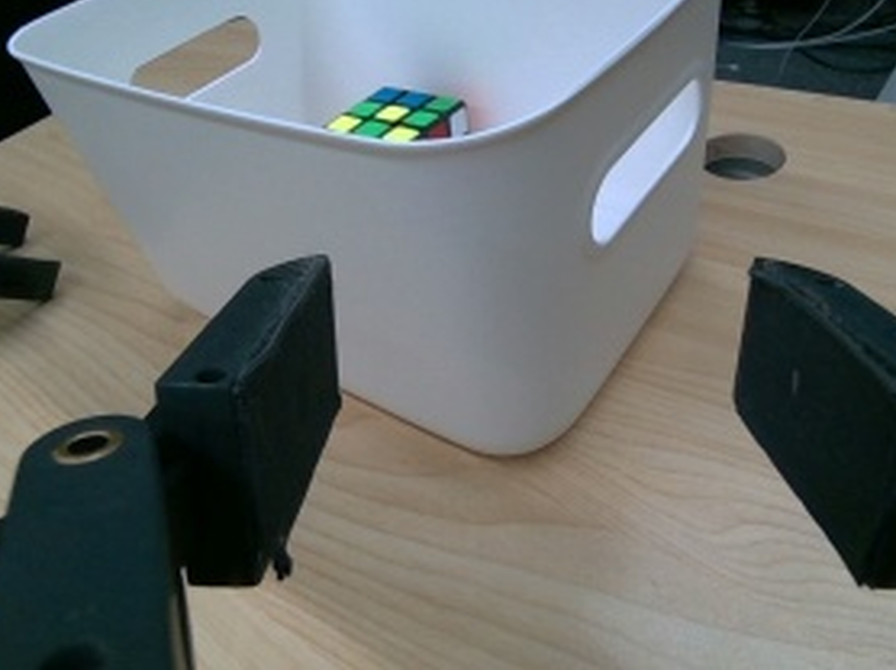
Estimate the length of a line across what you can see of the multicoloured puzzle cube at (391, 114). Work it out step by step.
Actual span: about 6.6 cm
Endpoints: (343, 114), (465, 114)
Span in the image = 465 - 343 = 122 px
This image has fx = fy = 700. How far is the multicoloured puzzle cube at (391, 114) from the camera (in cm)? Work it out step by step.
Distance from the camera = focal length * actual span / span in the image = 700 * 6.6 / 122 = 37.9 cm
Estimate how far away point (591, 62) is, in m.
0.331
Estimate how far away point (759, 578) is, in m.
0.227
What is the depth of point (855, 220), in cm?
35.0
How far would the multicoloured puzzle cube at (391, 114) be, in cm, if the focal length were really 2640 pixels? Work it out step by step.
Distance from the camera = focal length * actual span / span in the image = 2640 * 6.6 / 122 = 142.8 cm
